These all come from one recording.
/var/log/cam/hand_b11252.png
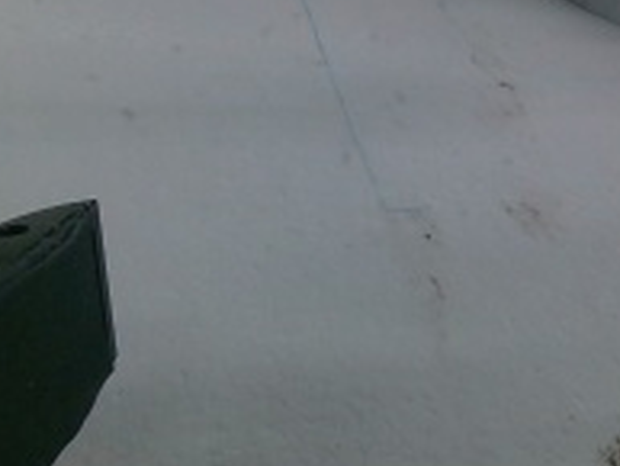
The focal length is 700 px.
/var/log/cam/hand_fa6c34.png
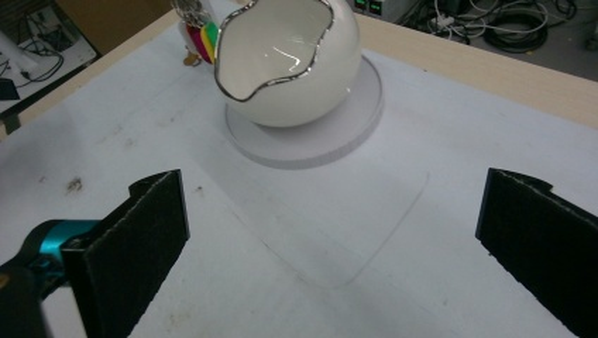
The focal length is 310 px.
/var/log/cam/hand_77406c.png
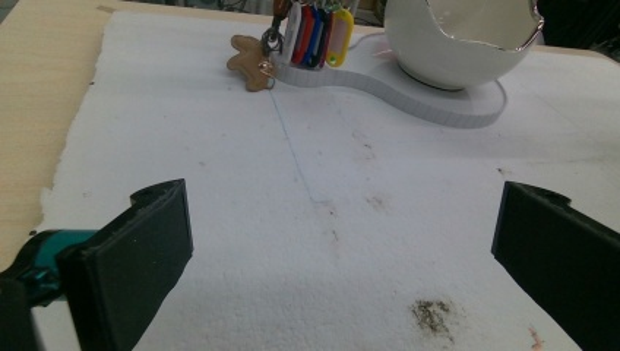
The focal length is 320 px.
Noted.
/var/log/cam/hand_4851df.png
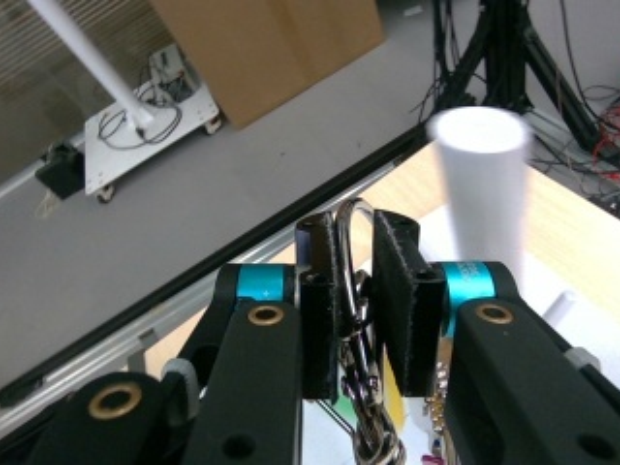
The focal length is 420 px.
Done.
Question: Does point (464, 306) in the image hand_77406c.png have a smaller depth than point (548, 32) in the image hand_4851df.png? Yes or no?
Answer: yes

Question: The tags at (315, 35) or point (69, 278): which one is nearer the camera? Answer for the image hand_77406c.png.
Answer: point (69, 278)

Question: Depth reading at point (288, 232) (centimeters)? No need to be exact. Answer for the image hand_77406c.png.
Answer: about 18 cm

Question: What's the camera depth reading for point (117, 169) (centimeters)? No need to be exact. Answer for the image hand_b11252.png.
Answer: about 18 cm

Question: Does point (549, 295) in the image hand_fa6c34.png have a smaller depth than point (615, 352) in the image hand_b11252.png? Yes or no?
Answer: yes

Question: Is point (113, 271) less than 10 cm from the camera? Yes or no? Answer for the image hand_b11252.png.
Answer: no

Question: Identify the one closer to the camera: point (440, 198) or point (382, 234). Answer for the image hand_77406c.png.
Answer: point (382, 234)

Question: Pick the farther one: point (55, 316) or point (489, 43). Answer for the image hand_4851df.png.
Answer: point (55, 316)

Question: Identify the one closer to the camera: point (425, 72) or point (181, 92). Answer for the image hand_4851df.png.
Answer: point (425, 72)

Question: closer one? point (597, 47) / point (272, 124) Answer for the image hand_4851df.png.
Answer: point (597, 47)

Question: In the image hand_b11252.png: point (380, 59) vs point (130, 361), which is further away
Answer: point (380, 59)

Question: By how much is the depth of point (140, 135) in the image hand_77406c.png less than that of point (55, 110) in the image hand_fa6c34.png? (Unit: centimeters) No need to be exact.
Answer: 22 cm

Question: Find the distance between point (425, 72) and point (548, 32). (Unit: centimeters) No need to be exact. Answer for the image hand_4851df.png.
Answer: about 44 cm

